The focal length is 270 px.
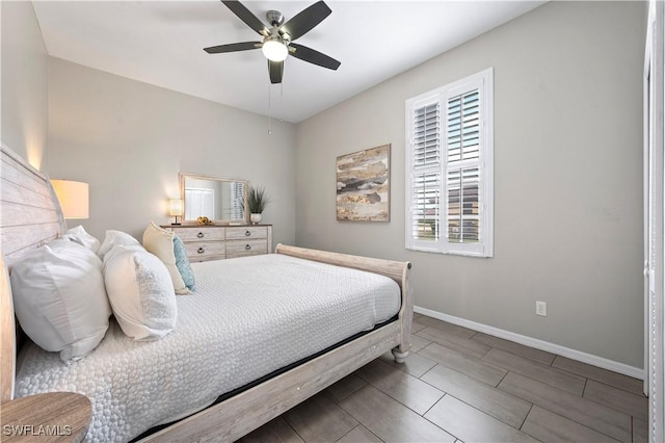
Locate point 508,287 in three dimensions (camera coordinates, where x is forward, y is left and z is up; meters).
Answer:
(2.42, -1.60, -0.60)

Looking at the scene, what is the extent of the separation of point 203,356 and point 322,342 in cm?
64

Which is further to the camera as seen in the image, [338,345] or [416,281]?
[416,281]

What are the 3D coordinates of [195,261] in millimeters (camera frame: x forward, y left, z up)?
(3465, 1777, -520)

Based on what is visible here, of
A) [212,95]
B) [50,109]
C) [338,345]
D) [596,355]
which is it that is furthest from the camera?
[212,95]

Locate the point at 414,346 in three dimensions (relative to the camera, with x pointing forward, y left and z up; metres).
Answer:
(2.31, -0.71, -1.08)

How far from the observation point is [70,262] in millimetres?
970

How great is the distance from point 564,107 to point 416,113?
4.53 ft

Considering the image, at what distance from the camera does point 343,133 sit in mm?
4051

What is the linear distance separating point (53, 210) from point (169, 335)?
66.1 inches

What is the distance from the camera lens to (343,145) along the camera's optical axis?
13.3 ft

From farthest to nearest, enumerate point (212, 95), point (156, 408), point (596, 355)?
point (212, 95) → point (596, 355) → point (156, 408)

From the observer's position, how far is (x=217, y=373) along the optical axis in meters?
1.08

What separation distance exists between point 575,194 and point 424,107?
1688 millimetres

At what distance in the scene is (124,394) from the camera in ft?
2.88

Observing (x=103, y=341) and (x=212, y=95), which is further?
(x=212, y=95)

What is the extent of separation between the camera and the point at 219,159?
4.07m

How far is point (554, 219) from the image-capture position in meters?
2.18

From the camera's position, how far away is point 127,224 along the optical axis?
11.0 ft

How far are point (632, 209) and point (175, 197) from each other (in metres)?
4.68

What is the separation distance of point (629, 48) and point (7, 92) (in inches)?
161

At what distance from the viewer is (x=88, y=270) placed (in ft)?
3.31

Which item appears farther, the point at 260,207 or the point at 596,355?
the point at 260,207
